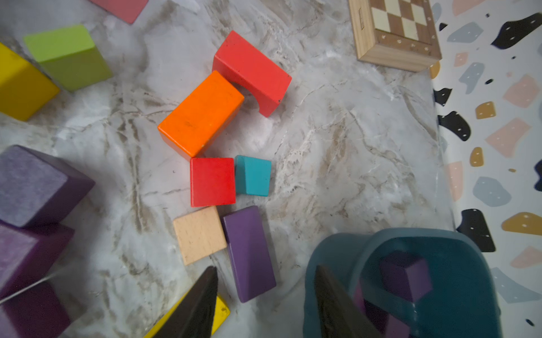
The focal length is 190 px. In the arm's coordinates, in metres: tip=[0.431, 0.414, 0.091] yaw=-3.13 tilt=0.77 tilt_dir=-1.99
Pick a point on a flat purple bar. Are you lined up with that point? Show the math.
Flat purple bar: at (249, 251)
Going straight down, the gripper lands at: (241, 254)
Offset right in the image ≈ 0.006 m
Offset up in the image ≈ 0.002 m
Image right, in the arm's axes = (cos(yaw), sin(yaw)) = (cos(-3.13), sin(-3.13)) = (-1.000, -0.012)
Image up, in the arm's axes = (-sin(yaw), cos(yaw)) = (0.012, -1.000)
Move = offset right × image right + offset up × image up = 0.006 × (-1.000, -0.012) + 0.002 × (0.012, -1.000) = (-0.006, -0.002) m
Goal = tip + move = (0.431, 0.414) + (-0.006, -0.002) = (0.425, 0.412) m
Distance to move = √((-0.006)² + (-0.002)²) = 0.006 m
Lined up (within 0.02 m)? 0.006 < 0.02, so yes
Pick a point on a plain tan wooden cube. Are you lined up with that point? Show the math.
Plain tan wooden cube: at (200, 234)
Going straight down, the gripper lands at: (241, 254)
Offset right in the image ≈ -0.032 m
Offset up in the image ≈ 0.015 m
Image right, in the arm's axes = (cos(yaw), sin(yaw)) = (cos(-3.13), sin(-3.13)) = (-1.000, -0.012)
Image up, in the arm's axes = (-sin(yaw), cos(yaw)) = (0.012, -1.000)
Move = offset right × image right + offset up × image up = -0.032 × (-1.000, -0.012) + 0.015 × (0.012, -1.000) = (0.032, -0.015) m
Goal = tip + move = (0.431, 0.414) + (0.032, -0.015) = (0.463, 0.399) m
Distance to move = √(0.032² + (-0.015)²) = 0.035 m
Lined up (within 0.02 m)? 0.035 ≥ 0.02, so no
